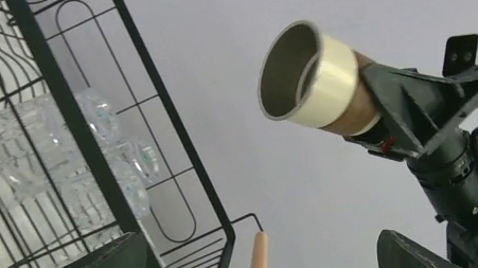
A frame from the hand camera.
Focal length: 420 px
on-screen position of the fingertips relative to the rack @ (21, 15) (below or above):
below
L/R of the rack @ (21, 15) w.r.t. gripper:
left
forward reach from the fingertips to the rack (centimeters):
18.7
